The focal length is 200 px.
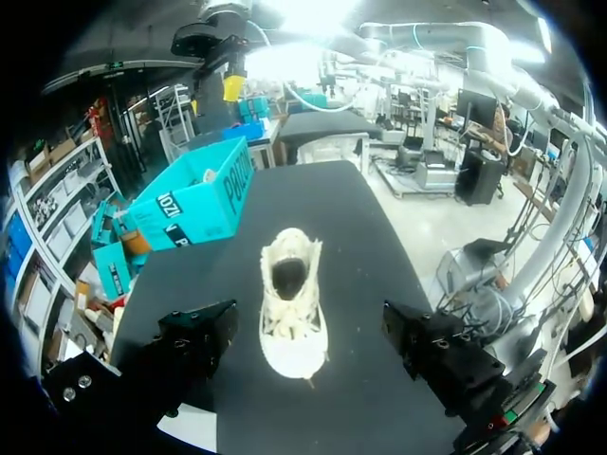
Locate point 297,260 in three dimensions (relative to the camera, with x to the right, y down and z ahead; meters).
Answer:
(-0.018, 0.040, 0.299)

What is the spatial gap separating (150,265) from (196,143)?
1346 mm

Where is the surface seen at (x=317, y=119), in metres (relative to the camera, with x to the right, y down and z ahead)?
(0.071, -1.006, 1.567)

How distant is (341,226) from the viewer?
465 millimetres

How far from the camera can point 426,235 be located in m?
1.385

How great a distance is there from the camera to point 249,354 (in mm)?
261

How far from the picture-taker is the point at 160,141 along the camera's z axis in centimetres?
285.7

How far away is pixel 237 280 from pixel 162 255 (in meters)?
0.277

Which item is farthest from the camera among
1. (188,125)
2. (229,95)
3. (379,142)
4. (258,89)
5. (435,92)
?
(258,89)

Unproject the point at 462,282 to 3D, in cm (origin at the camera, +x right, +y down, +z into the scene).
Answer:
(75.9, 24.4, 76.0)

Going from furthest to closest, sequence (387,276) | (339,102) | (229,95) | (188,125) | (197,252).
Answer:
(188,125) > (339,102) > (197,252) > (387,276) > (229,95)

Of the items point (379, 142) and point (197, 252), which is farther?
point (379, 142)

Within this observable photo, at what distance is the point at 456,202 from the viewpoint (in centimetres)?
166.2

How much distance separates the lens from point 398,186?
70.62 inches

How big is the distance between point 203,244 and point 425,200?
6.312ft

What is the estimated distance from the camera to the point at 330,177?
25.70 inches

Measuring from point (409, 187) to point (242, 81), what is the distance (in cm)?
191.6

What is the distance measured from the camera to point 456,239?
1308mm

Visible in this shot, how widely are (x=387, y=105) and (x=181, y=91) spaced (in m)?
4.170

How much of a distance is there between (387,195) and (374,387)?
6.062 feet

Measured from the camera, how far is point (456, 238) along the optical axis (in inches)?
51.92

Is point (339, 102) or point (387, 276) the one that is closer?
point (387, 276)

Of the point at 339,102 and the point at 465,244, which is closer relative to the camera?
the point at 465,244
